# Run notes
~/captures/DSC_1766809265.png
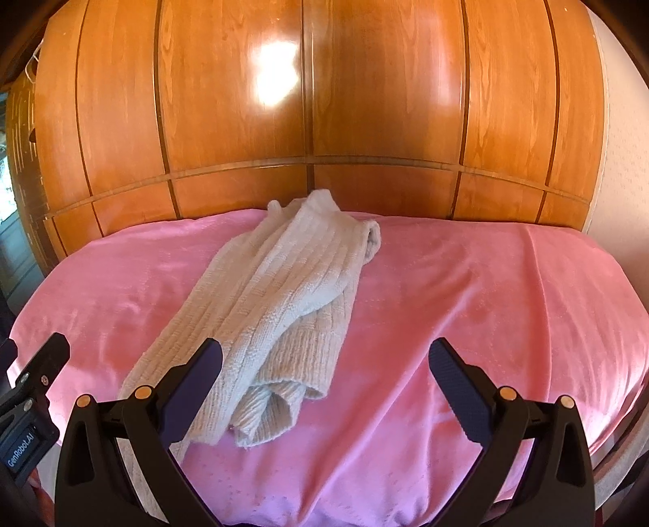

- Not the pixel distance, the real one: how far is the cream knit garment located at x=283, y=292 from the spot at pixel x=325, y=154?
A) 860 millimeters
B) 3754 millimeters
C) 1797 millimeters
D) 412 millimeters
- D) 412 millimeters
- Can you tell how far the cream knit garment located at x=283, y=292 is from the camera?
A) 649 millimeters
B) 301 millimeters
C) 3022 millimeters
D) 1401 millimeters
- B) 301 millimeters
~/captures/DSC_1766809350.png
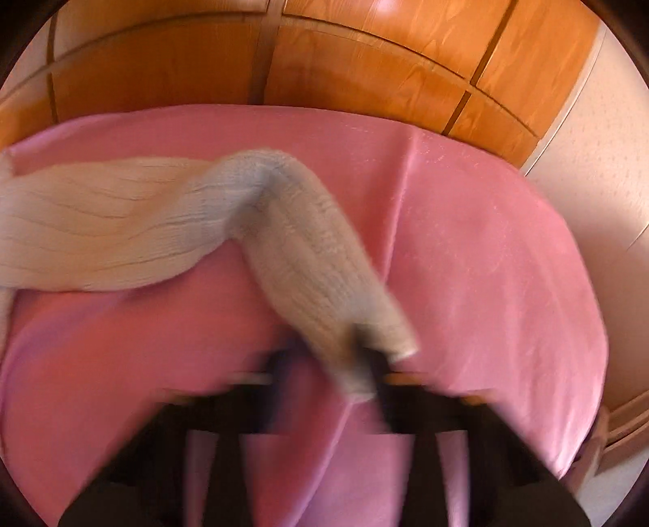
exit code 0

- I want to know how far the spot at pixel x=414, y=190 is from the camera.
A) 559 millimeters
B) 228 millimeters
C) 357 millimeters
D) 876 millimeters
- B) 228 millimeters
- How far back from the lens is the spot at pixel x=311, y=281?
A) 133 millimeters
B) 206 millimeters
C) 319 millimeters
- A) 133 millimeters
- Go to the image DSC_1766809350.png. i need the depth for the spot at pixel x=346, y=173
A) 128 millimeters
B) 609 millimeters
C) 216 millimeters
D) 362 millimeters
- C) 216 millimeters
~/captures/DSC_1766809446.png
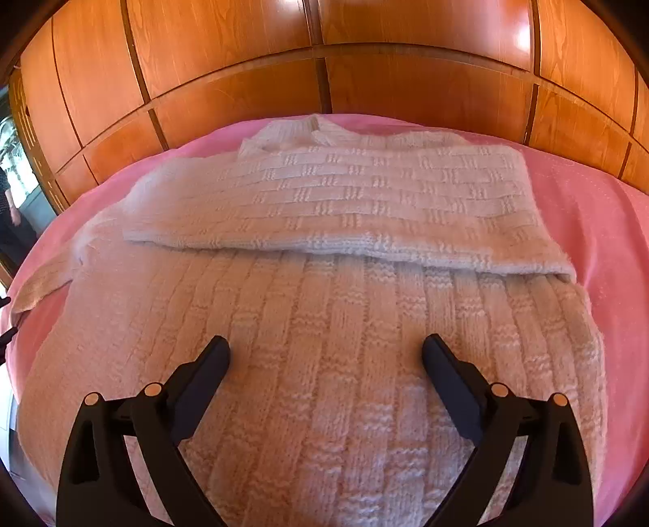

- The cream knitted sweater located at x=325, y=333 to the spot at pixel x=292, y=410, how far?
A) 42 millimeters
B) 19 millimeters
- A) 42 millimeters
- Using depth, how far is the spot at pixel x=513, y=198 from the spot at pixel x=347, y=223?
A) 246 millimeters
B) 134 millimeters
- B) 134 millimeters
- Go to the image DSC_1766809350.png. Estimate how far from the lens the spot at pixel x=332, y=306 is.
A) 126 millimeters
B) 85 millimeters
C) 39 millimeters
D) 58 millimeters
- A) 126 millimeters
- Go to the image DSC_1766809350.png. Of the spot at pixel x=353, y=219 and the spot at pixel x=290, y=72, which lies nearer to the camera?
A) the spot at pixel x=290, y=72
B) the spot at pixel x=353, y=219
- B) the spot at pixel x=353, y=219
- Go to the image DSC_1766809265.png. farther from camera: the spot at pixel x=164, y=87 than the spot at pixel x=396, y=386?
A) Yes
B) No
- A) Yes
